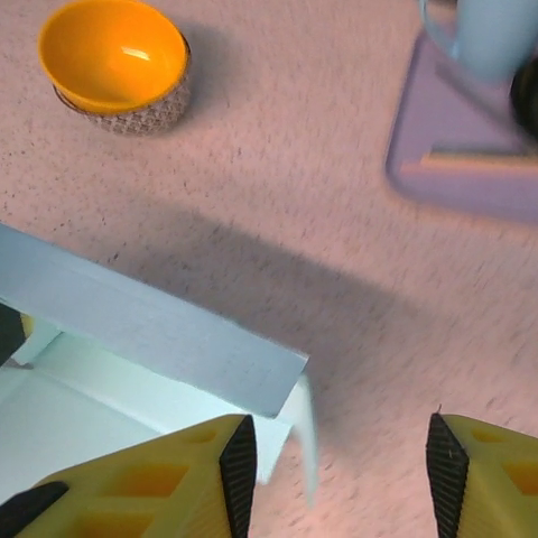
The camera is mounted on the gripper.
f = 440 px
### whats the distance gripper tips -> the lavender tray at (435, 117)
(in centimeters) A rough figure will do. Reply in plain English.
Looks like 37 cm.

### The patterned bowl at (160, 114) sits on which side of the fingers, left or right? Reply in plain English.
It's left for the patterned bowl at (160, 114).

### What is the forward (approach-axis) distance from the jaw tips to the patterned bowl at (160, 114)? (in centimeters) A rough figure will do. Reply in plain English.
32 cm ahead.

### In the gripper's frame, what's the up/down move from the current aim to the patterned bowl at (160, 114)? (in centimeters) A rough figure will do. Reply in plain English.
That's 3 cm up, gripper frame.

